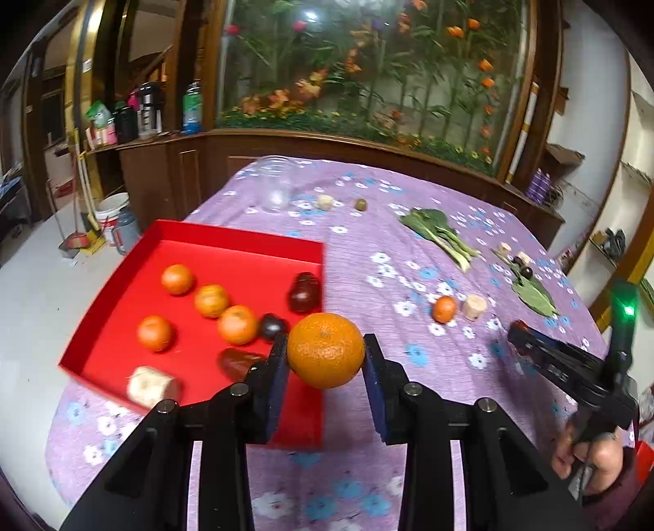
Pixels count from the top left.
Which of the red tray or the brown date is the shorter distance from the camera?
the brown date

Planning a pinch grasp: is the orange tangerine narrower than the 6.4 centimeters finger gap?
yes

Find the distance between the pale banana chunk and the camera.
13.4 centimeters

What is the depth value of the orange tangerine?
9.9 centimeters

